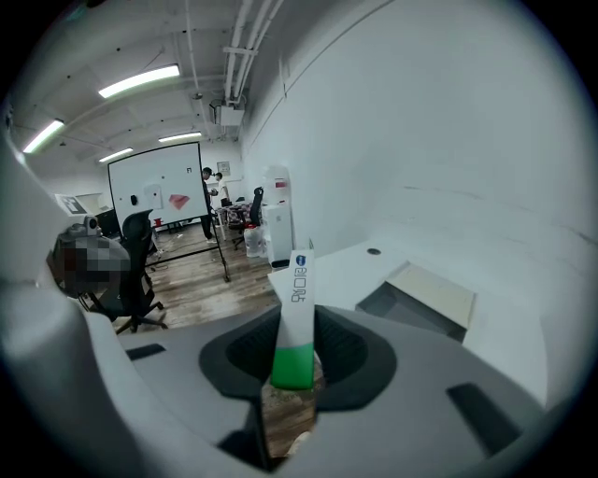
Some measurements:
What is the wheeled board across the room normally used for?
It is normally used for writing and drawing notes that can be wiped off.
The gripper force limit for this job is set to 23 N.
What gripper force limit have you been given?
23 N
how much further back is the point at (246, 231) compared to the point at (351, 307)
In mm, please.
1676mm
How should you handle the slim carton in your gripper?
Grip gently so it isn't crushed
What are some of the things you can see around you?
Whiteboard, office chairs, ceiling lights, desk, small box
